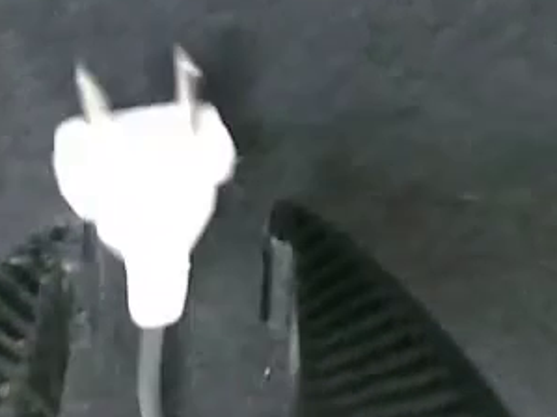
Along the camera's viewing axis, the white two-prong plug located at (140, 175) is 0.116m out.
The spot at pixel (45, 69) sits 0.120m from the camera.
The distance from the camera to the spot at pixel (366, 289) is 0.113m.
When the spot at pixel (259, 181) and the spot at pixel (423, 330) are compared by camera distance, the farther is the spot at pixel (259, 181).
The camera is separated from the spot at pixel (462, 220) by 0.133m.
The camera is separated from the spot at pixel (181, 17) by 0.114m.
